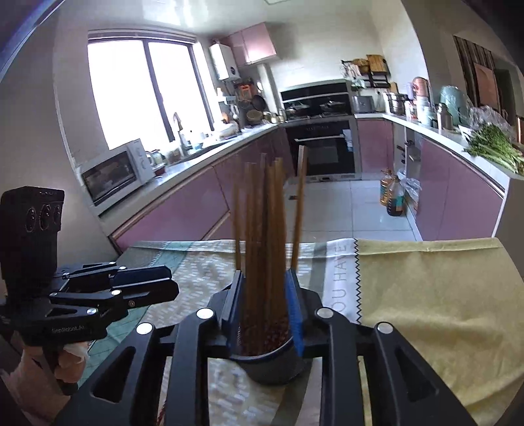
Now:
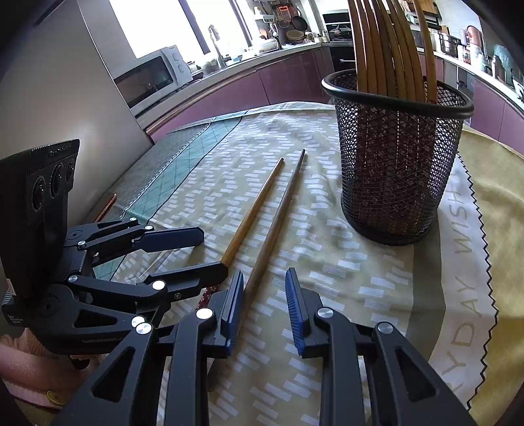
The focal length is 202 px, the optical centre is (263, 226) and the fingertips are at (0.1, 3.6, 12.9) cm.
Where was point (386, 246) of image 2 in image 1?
[265, 387]
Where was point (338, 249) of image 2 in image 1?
[235, 387]
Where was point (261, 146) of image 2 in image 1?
[197, 294]
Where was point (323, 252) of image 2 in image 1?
[226, 388]
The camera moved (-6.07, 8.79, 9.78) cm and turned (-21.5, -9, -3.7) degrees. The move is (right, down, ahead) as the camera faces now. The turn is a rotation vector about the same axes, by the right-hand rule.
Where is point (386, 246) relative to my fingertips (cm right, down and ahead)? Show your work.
Match in image 1: (265, 387)
Lens distortion: too large to triangulate
Depth ~ 11.9 cm
Right of the camera ~ 8.4 cm
Down from the camera ~ 1.4 cm
From the fingertips = (right, down, depth) - fingertips = (8.4, 1.4, 11.9) - (0.1, 3.6, 12.9) = (8.3, -2.2, -1.0) cm
Between the fingers? no
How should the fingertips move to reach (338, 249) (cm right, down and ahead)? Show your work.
Match in image 1: (235, 387)
Lens distortion: too large to triangulate
Depth ~ 13.0 cm
Right of the camera ~ 5.1 cm
Down from the camera ~ 1.6 cm
From the fingertips = (right, down, depth) - fingertips = (5.1, 1.6, 13.0) - (0.1, 3.6, 12.9) = (5.0, -2.0, 0.1) cm
Between the fingers? no
